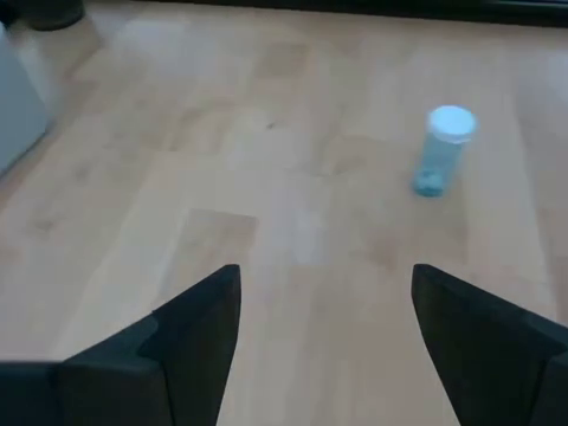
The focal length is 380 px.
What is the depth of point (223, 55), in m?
0.381
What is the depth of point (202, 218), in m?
0.267
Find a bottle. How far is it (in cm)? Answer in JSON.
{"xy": [450, 118], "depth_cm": 22.7}
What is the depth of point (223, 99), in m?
0.340
